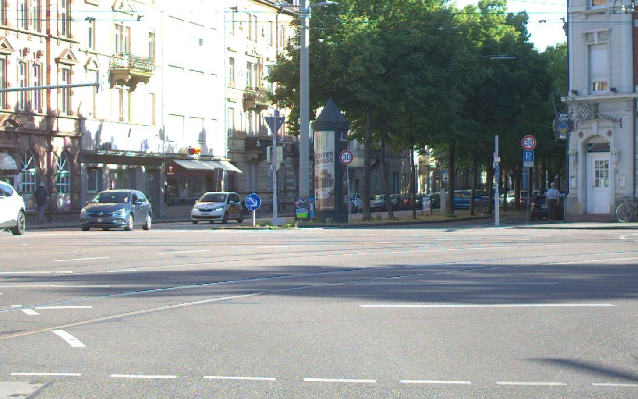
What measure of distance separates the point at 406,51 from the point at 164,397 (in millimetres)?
59453

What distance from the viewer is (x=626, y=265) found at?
2443cm

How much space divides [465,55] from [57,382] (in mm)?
59984

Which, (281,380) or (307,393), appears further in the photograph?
(281,380)

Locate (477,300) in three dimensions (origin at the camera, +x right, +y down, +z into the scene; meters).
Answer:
(1.92, 1.21, 18.13)

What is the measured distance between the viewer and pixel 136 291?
18.8 m

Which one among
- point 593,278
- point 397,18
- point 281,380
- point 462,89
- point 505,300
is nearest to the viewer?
point 281,380

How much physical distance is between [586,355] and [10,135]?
57.5 m

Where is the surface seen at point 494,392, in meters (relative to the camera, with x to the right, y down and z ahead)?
(1.24, 1.36, 10.63)

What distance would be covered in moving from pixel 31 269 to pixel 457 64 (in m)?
48.9

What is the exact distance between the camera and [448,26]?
6898cm

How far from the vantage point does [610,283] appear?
67.9 ft

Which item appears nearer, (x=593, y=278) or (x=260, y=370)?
(x=260, y=370)

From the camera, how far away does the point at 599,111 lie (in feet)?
194

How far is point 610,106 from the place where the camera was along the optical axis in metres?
58.8

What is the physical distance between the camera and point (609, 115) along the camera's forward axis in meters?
58.9

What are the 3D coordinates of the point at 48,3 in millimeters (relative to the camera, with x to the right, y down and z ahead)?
(-13071, -9404, 72364)

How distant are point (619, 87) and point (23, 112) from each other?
1090 inches

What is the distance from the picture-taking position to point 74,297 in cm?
1793

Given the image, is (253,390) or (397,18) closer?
(253,390)

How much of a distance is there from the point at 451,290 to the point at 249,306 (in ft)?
11.5

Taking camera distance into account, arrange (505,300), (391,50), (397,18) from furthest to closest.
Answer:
(397,18) → (391,50) → (505,300)

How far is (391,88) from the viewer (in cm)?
6856
